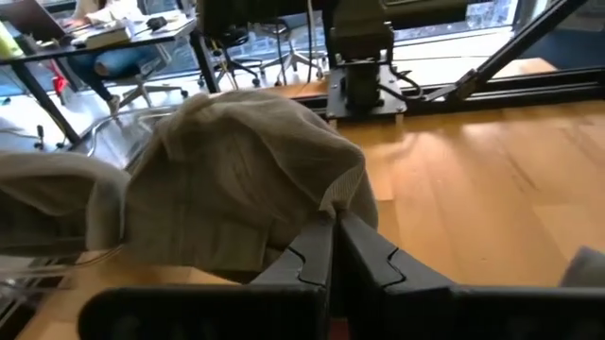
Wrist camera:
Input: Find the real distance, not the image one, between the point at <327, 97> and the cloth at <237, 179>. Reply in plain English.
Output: Looks like 17.5 in.
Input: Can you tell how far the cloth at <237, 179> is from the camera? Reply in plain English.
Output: 5.8 in or so.
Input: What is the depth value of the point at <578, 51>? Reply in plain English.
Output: Roughly 51.8 in.
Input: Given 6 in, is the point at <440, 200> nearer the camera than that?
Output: no
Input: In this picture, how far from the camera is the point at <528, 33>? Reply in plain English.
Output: Depth: 16.1 in.
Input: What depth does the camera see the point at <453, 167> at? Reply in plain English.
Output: Depth: 15.4 in.
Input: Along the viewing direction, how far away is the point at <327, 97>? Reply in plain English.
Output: Somewhere near 22.1 in.
